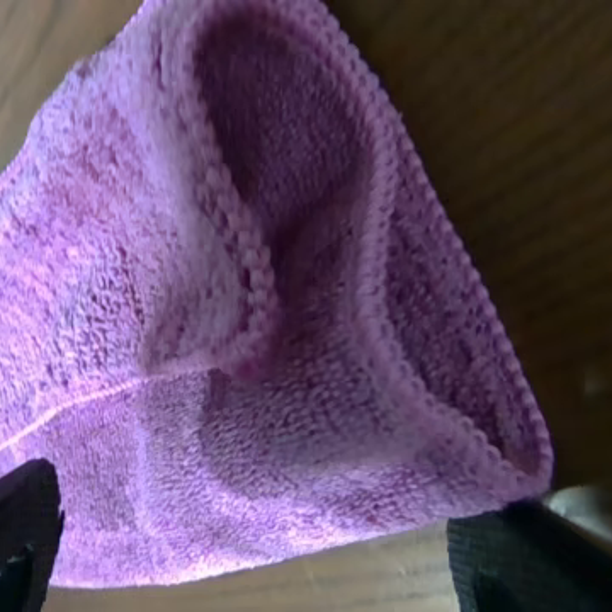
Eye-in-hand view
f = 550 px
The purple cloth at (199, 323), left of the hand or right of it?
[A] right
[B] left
B

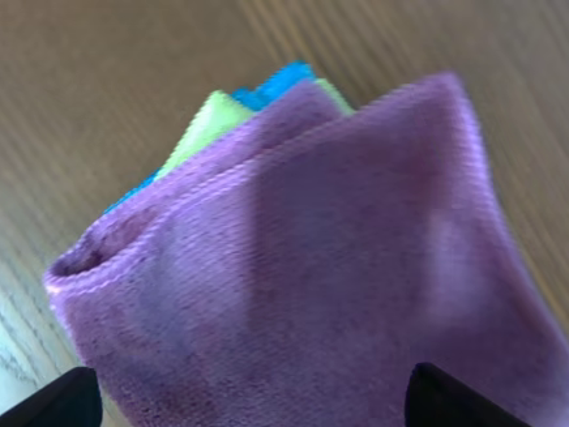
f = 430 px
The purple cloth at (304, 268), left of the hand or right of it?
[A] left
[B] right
B

